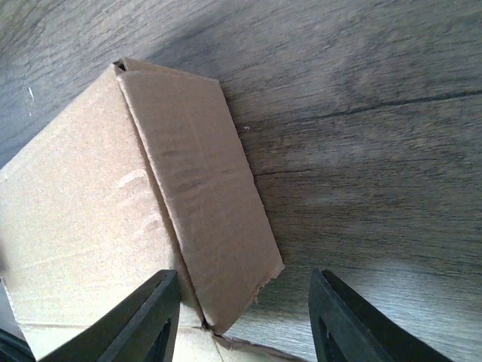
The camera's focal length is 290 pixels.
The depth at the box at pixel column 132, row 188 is 3.8 in.
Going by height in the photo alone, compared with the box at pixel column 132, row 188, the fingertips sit lower.
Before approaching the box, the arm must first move 1.5 in left and 1.1 in up.
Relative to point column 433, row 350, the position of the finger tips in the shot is higher.
